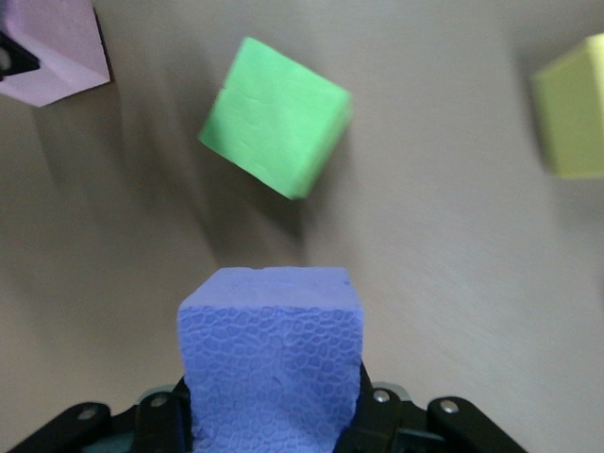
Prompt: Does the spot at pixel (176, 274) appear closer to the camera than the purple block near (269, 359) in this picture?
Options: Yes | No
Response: No

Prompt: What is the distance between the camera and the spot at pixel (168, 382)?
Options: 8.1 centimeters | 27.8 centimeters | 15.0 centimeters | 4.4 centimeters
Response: 27.8 centimeters

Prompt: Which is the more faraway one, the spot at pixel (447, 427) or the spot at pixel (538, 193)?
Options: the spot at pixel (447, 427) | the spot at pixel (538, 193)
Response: the spot at pixel (538, 193)

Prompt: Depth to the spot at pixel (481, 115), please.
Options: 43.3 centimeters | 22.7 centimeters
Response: 22.7 centimeters

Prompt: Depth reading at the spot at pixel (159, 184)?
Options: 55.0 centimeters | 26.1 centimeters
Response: 26.1 centimeters

